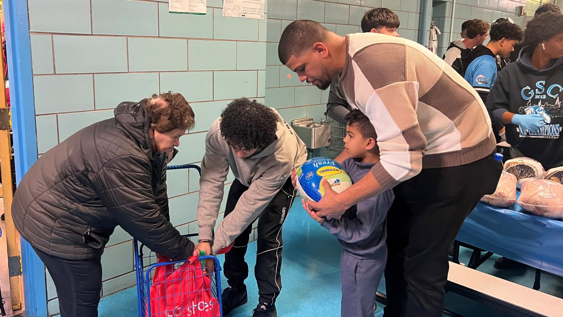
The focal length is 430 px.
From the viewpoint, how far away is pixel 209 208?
2.02 meters

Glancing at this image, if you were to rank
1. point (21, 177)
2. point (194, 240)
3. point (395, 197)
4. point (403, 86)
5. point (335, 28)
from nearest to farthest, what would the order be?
1. point (403, 86)
2. point (395, 197)
3. point (21, 177)
4. point (194, 240)
5. point (335, 28)

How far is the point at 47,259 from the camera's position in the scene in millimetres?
1614

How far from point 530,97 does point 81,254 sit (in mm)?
2520

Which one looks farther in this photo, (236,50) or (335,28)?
(335,28)

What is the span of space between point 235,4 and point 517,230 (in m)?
2.03

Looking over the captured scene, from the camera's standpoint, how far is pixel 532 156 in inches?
104

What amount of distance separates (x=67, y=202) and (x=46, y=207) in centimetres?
8

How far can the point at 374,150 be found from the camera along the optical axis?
163cm

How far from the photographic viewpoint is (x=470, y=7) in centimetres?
591

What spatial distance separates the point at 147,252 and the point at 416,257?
65.2 inches

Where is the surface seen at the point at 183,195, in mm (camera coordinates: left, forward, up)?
(618, 2703, -236)

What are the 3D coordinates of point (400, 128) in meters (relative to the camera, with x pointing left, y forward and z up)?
(-0.36, 1.27, 0.09)

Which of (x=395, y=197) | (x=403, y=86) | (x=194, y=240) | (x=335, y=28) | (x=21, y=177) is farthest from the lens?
(x=335, y=28)

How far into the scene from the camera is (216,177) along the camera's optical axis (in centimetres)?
206

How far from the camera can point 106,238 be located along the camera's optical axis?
1717 millimetres

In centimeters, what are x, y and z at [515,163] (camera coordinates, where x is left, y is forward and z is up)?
(-127, 232, -3)

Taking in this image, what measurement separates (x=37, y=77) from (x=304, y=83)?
2570mm

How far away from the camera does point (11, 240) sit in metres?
2.19

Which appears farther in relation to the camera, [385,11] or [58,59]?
[385,11]

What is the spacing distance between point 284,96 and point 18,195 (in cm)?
260

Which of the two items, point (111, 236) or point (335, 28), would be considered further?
point (335, 28)

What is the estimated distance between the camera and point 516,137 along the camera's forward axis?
2666 millimetres
